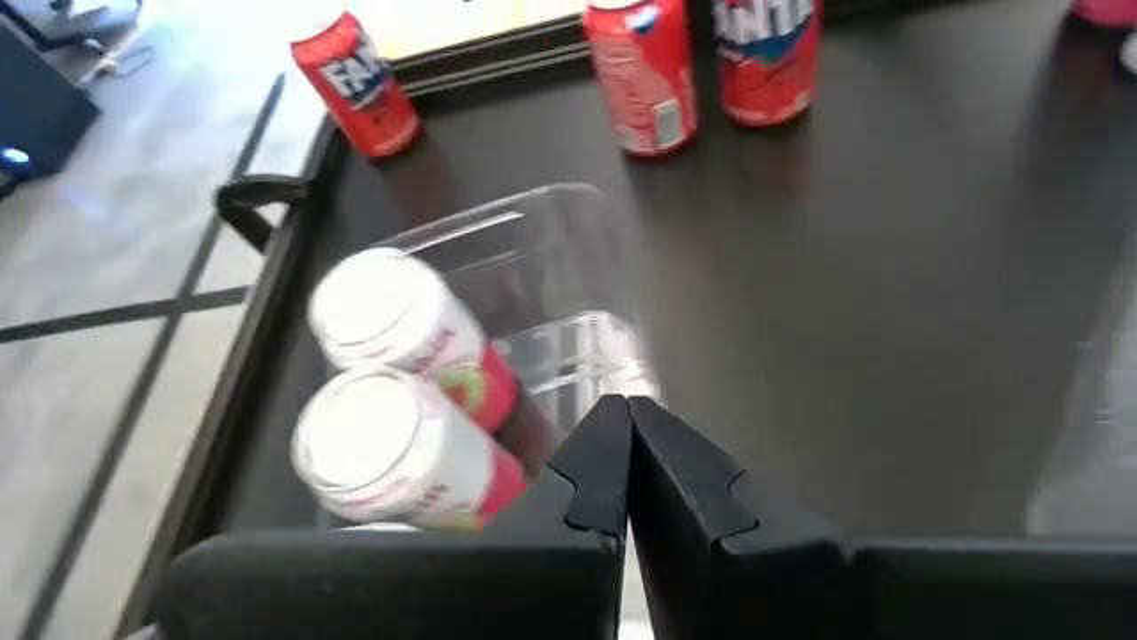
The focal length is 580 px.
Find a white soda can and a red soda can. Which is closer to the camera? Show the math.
White soda can: pixel (397, 461), depth ≈ 22.4 cm
Red soda can: pixel (768, 29), depth ≈ 36.5 cm
Depths: 22.4 < 36.5
Closer: white soda can
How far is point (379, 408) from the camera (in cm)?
23.9
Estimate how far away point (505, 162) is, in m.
0.499
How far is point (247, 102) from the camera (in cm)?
252.3
